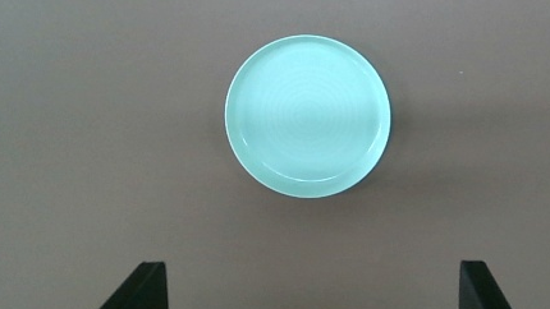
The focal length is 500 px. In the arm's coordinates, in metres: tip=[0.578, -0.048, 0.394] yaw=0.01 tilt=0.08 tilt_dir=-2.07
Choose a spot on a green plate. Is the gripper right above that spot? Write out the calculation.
Green plate: at (308, 102)
Where the gripper would land: (351, 84)
Gap right in the picture ≈ -0.048 m
Gap up in the picture ≈ -0.021 m
Picture right, in the arm's axes = (cos(yaw), sin(yaw)) = (cos(0.01), sin(0.01)) = (1.000, 0.010)
Picture up, in the arm's axes = (-sin(yaw), cos(yaw)) = (-0.010, 1.000)
Move = gap right × picture right + gap up × picture up = -0.048 × (1.000, 0.010) + (-0.021) × (-0.010, 1.000) = (-0.048, -0.021) m
Goal = tip + move = (0.578, -0.048) + (-0.048, -0.021) = (0.530, -0.069) m
Length of the move = √((-0.048)² + (-0.021)²) = 0.052 m
Lined up (within 0.02 m)? 0.052 ≥ 0.02, so no
